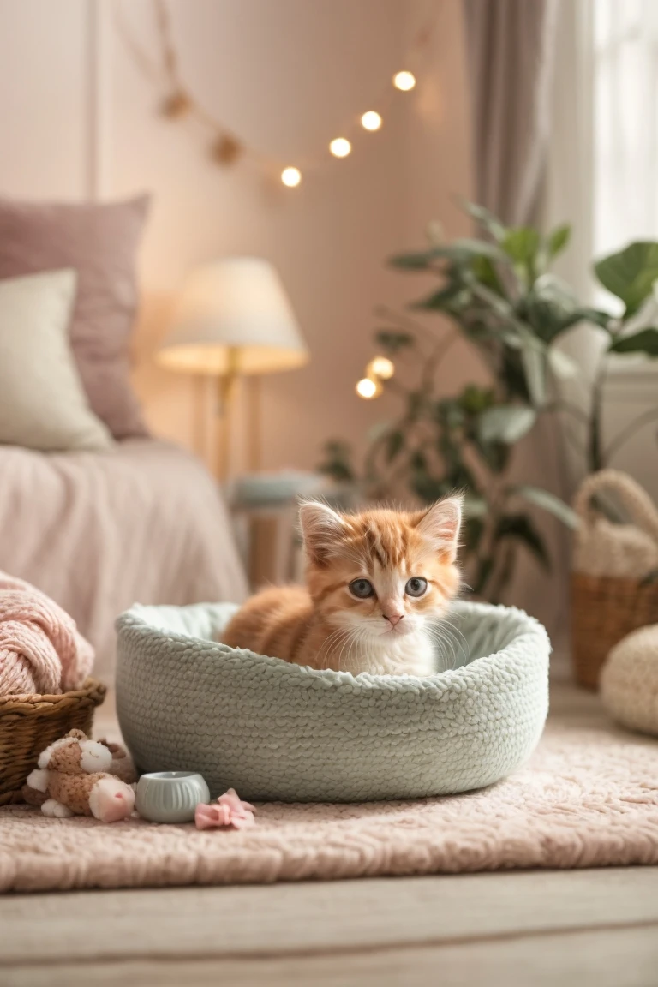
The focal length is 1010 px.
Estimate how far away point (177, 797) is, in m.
1.219
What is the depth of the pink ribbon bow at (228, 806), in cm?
118.8
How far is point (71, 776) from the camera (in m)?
1.267
